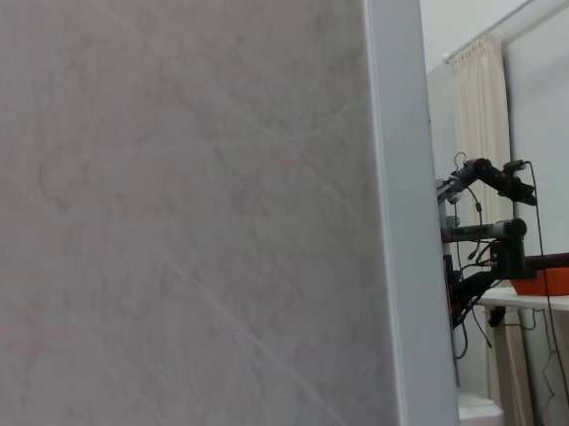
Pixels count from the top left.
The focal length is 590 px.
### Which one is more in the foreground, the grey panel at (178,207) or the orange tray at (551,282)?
the grey panel

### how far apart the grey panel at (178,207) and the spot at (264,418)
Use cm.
20.7 cm

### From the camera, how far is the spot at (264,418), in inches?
21.5 in

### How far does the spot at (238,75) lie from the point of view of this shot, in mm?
573 mm

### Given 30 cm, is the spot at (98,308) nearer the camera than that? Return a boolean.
false

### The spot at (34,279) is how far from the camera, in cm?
51.8 cm

